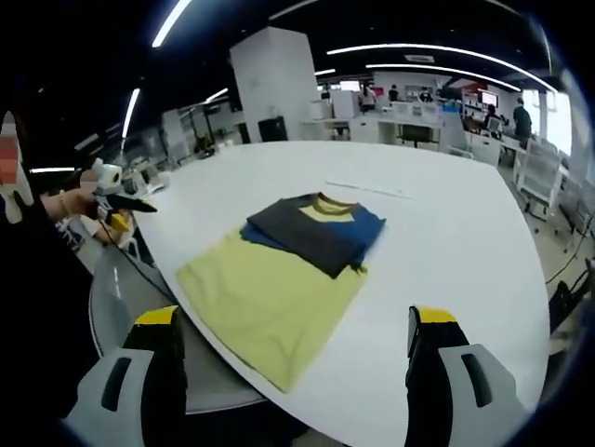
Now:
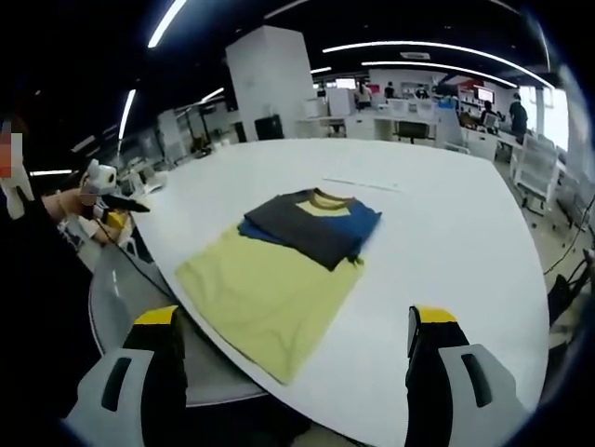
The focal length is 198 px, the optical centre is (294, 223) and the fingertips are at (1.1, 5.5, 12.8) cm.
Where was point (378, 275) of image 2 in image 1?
[383, 281]
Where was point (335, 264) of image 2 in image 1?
[338, 272]
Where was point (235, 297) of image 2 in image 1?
[237, 301]
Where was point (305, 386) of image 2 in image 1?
[306, 392]
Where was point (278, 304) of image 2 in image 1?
[280, 311]
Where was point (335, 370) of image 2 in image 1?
[336, 377]
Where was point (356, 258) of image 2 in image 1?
[359, 266]
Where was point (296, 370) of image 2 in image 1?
[297, 377]
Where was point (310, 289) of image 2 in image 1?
[313, 295]
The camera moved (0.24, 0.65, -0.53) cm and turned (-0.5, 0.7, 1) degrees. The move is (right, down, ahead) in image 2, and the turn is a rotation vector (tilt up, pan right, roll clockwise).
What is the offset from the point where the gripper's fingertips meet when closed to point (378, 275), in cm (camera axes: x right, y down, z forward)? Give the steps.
In image 1: (383, 281)
Lens distortion: small
With the camera's turn undone = (383, 281) rotated by (0.5, -0.7, -1) degrees = (381, 277)
Disparity in x = 381 - 378 = 3 px, too small to triangulate
Depth ≈ 31.0 cm
Right of the camera ≈ 14.4 cm
Down from the camera ≈ 9.0 cm
From the fingertips = (right, down, depth) - fingertips = (14.4, 9.0, 31.0) - (1.1, 5.5, 12.8) = (13.3, 3.5, 18.2) cm
Between the fingers? no
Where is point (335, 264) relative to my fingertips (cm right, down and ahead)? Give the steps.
In image 1: (338, 272)
Lens distortion: small
With the camera's turn undone = (338, 272) rotated by (0.5, -0.7, -1) degrees = (336, 269)
Disparity in y = 269 - 264 = 5 px, too small to triangulate
Depth ≈ 34.5 cm
Right of the camera ≈ 7.2 cm
Down from the camera ≈ 7.5 cm
From the fingertips = (right, down, depth) - fingertips = (7.2, 7.5, 34.5) - (1.1, 5.5, 12.8) = (6.1, 2.0, 21.7) cm
Between the fingers? no
